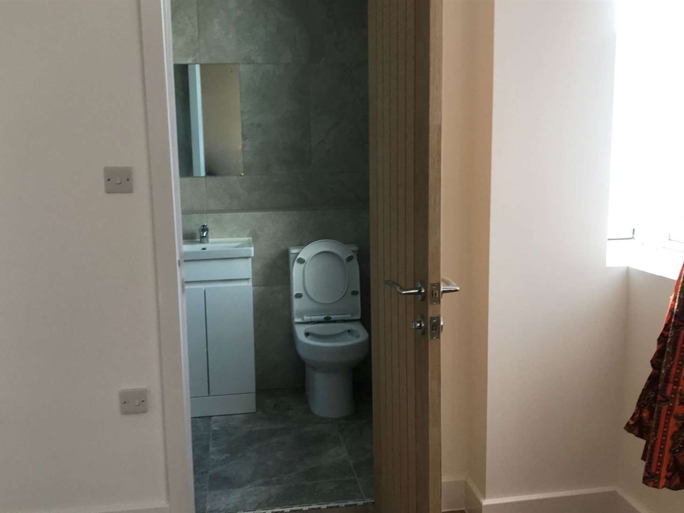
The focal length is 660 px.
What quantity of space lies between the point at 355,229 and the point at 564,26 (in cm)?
193

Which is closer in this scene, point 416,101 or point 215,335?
point 416,101

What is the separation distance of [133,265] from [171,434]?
2.14 ft

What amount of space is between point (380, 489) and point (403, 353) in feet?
2.41

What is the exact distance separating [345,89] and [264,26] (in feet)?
1.86

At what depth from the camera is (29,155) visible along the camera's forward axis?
89.8 inches

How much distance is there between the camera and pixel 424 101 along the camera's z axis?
167cm

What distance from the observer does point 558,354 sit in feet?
7.72

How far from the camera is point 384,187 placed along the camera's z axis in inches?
86.1

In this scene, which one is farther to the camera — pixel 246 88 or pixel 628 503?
pixel 246 88

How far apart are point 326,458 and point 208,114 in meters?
1.98

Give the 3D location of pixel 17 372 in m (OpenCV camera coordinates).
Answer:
(-1.17, 0.42, 2.36)

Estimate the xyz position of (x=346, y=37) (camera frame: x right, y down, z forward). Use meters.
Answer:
(0.03, -1.26, 3.77)

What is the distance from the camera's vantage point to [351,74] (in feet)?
12.5

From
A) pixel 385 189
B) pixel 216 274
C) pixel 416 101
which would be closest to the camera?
pixel 416 101

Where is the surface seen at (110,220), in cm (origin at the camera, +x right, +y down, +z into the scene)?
(-82, -13, 234)

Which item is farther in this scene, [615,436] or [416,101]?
[615,436]

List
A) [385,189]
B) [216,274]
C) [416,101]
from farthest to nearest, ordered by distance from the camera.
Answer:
[216,274]
[385,189]
[416,101]

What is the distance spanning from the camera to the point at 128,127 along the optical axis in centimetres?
230

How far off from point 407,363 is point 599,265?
33.5 inches

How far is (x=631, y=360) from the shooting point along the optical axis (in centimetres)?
234

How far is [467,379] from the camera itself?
8.09 feet

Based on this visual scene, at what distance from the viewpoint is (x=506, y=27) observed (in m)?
2.17
